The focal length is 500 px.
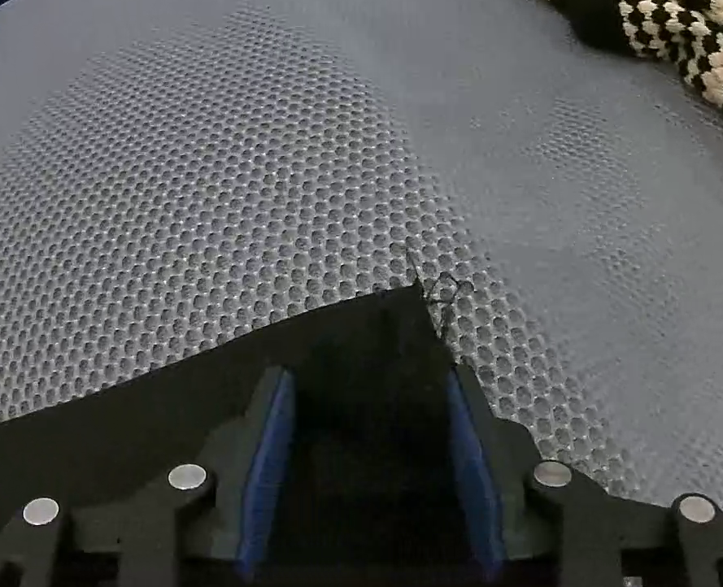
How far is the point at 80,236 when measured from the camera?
0.560 ft

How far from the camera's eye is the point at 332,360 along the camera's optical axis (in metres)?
0.135

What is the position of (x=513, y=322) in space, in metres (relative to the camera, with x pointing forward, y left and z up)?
(0.149, -0.047, -0.009)

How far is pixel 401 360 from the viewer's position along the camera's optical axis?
0.435ft

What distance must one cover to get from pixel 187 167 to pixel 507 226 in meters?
0.125

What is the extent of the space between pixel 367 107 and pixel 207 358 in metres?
0.121

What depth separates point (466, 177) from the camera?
19.2 cm

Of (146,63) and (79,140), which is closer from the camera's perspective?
(79,140)

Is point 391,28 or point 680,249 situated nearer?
point 680,249

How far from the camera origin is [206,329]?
0.493 ft

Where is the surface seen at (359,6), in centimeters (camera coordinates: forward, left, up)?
(26.7, 0.1, 17.3)

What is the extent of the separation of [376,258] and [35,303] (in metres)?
0.127

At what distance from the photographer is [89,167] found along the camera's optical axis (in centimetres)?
18.6

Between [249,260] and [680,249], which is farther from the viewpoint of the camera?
[680,249]

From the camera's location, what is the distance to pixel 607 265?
187mm

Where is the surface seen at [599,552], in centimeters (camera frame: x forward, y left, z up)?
(5.8, -3.3, -3.8)

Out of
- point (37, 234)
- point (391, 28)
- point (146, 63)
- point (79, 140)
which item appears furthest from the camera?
point (391, 28)

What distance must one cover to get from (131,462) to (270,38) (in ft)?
0.672

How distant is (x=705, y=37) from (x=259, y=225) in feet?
0.948

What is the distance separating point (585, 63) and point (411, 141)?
0.188 meters

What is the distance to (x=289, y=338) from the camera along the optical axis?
0.463 ft

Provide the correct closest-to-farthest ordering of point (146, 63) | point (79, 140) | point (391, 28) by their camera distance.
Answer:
point (79, 140) → point (146, 63) → point (391, 28)

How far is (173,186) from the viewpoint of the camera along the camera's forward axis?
0.178 meters
